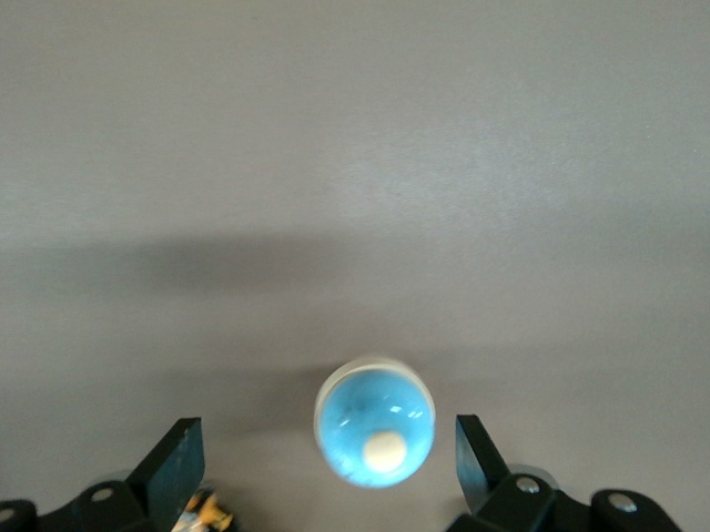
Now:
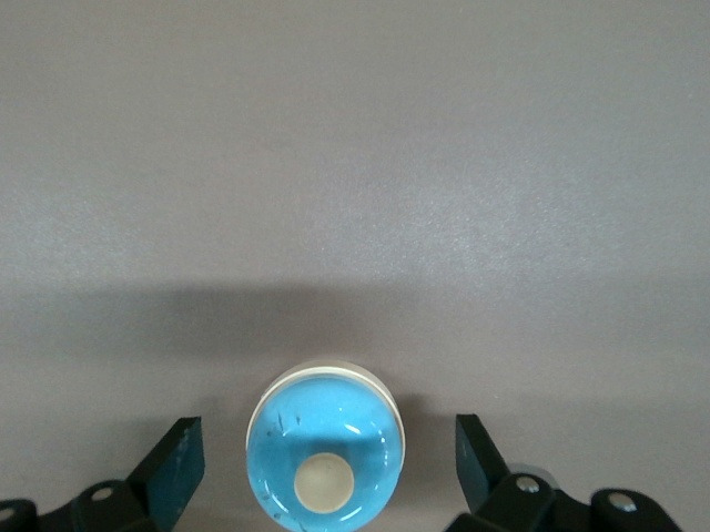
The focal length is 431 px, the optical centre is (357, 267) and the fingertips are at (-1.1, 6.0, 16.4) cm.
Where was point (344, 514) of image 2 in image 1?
[397, 470]
